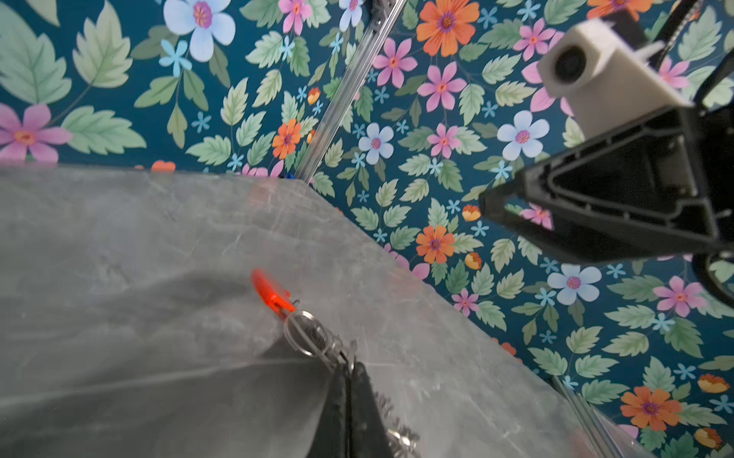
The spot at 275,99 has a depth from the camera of 47 centimeters.
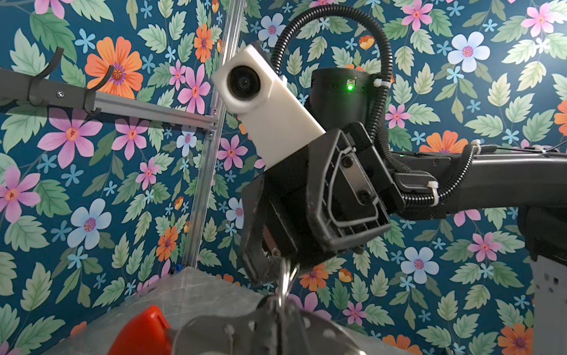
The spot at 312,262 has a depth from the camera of 19 centimeters.
